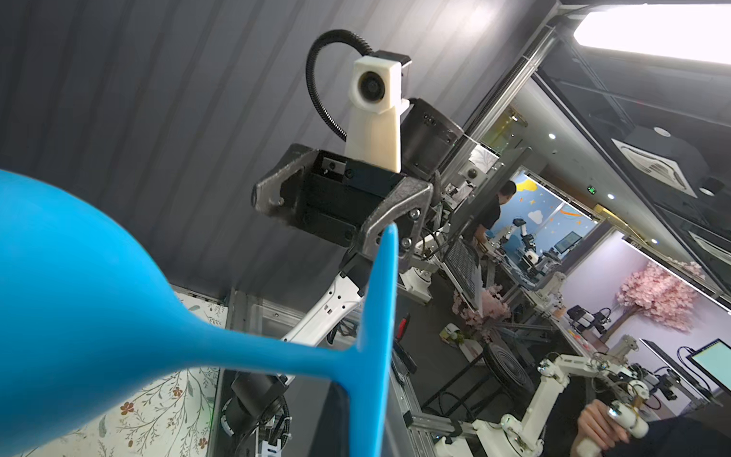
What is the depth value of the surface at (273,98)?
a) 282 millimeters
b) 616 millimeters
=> b
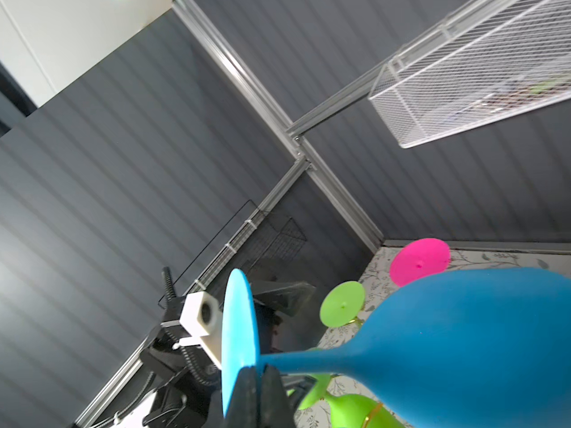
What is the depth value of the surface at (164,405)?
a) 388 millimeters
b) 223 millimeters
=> a
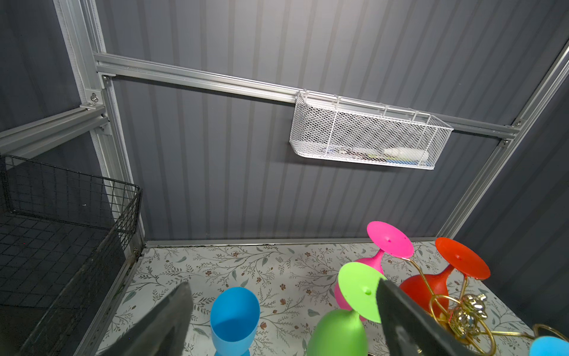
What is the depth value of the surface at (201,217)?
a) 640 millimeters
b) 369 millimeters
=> a
